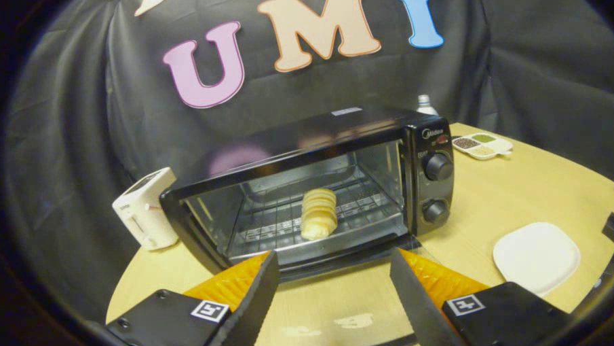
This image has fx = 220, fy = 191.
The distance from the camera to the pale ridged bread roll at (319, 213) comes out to 259 mm.
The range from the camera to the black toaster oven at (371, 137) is 196 mm.
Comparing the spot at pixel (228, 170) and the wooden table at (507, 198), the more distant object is the wooden table at (507, 198).
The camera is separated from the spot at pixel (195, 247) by 217 mm.
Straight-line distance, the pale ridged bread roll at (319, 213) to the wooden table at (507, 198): 343 mm.
